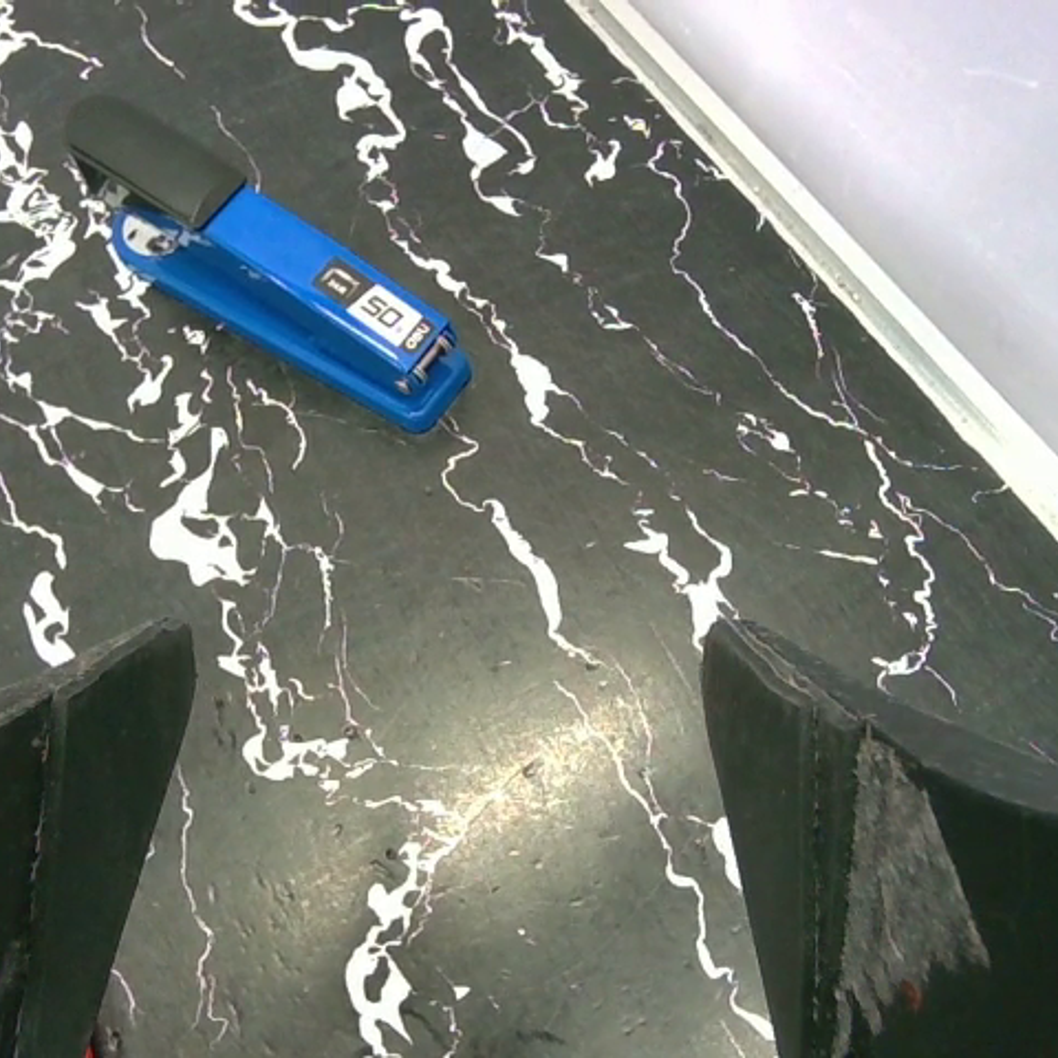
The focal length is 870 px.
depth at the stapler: 0.273 meters
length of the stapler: 0.148 meters
